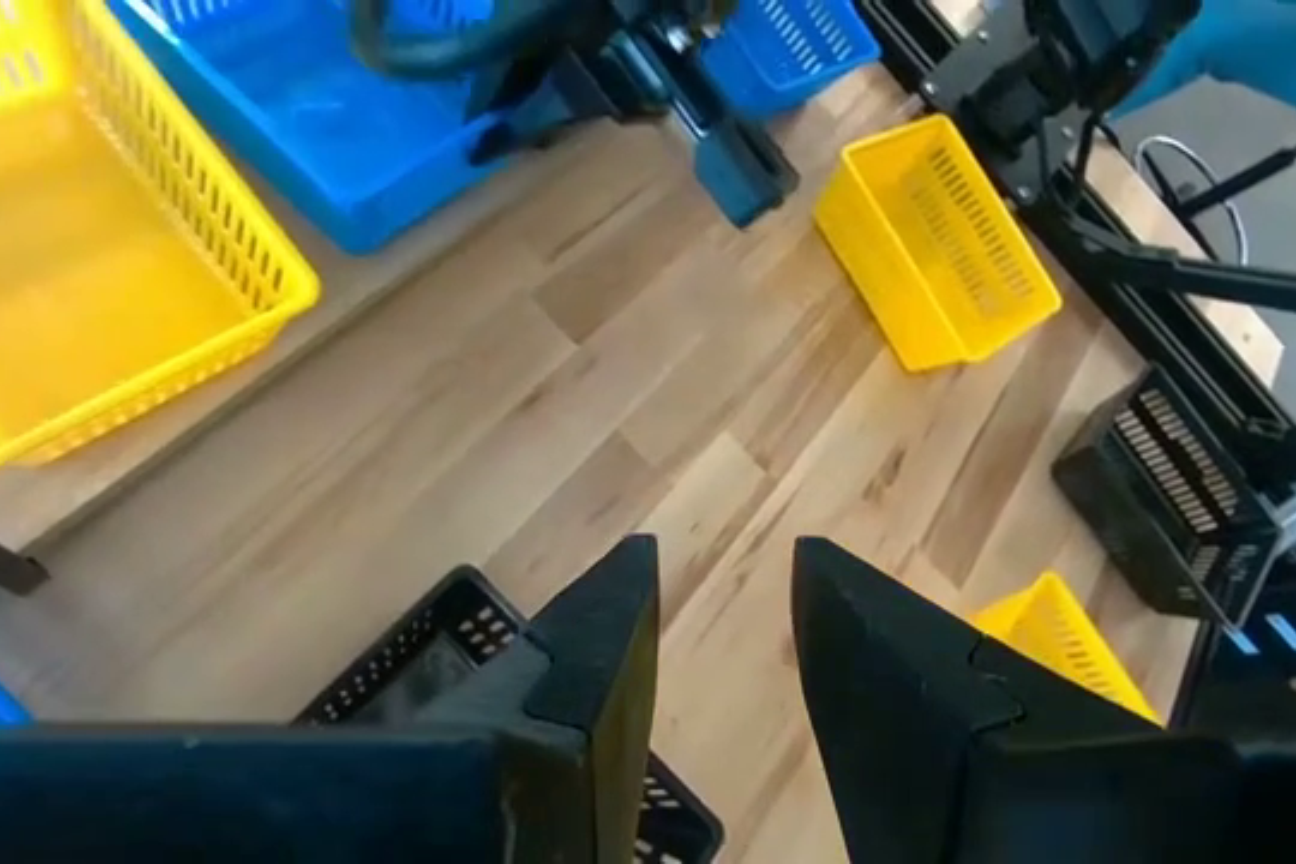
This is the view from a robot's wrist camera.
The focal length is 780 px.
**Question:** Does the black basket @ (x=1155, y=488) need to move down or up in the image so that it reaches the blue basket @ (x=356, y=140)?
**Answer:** up

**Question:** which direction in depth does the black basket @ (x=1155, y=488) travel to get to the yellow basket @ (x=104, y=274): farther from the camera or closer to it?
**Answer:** closer

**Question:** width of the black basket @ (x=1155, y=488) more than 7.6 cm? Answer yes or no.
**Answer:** yes

